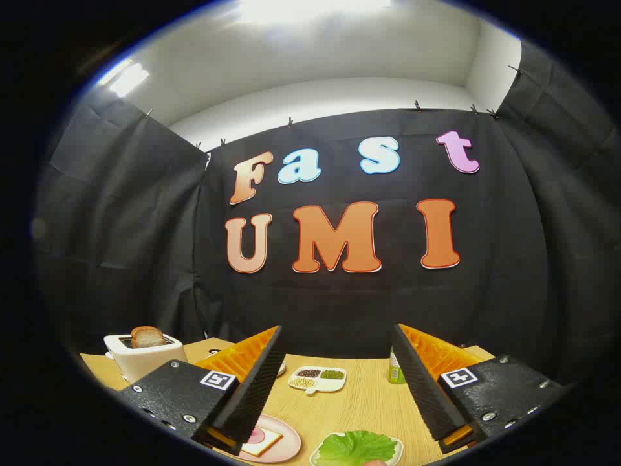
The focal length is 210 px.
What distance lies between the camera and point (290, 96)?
147.5 cm

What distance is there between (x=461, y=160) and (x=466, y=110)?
556 millimetres

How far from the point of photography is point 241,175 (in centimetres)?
121.5

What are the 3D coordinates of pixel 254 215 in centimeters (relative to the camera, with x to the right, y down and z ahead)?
(-29.4, -10.7, 108.3)

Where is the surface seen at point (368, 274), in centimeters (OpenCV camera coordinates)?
(22.5, 18.8, 79.6)

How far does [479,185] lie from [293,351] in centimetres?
123.8

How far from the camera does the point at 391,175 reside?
0.890 meters

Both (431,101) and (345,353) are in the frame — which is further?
(431,101)

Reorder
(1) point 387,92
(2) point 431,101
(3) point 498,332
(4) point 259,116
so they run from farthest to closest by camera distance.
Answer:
(4) point 259,116, (1) point 387,92, (2) point 431,101, (3) point 498,332

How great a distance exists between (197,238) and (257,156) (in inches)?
27.02

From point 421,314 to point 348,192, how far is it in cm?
67.2

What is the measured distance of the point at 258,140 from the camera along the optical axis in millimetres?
1281

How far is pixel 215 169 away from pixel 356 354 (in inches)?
59.52

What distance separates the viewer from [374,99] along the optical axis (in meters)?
1.199

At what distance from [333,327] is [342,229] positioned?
47.3 cm

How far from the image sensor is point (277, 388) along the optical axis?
1.380 ft

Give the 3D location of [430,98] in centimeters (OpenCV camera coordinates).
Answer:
(82.8, -117.5, 107.6)

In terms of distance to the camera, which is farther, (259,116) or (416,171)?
(259,116)

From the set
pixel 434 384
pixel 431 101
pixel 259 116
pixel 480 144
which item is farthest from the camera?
pixel 259 116

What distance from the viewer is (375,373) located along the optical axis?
483 mm

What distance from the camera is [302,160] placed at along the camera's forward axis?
1.080 m

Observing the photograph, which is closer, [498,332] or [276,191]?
[498,332]

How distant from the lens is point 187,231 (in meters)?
1.171
